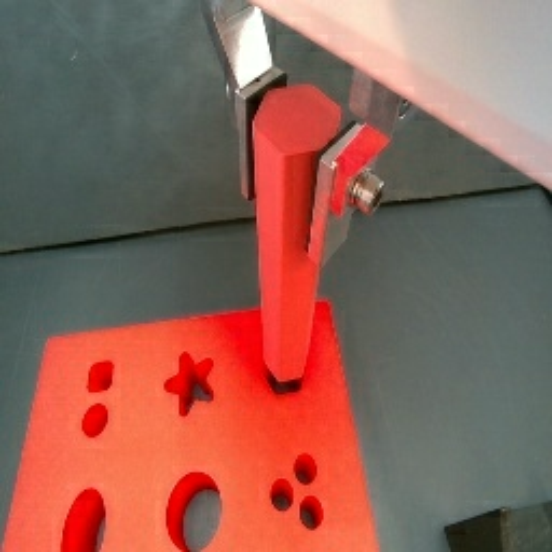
I'd like the distance from the camera to pixel (x=134, y=205). [mm] Answer: around 366 millimeters
I'd like the distance from the camera to pixel (x=440, y=309). [mm] Answer: around 337 millimeters
I'd like the distance from the camera to pixel (x=272, y=83). [mm] Answer: around 127 millimeters
I'd like the distance from the camera to pixel (x=37, y=412). [mm] Answer: around 241 millimeters
I'd like the distance from the camera to pixel (x=330, y=412). [mm] Answer: around 243 millimeters
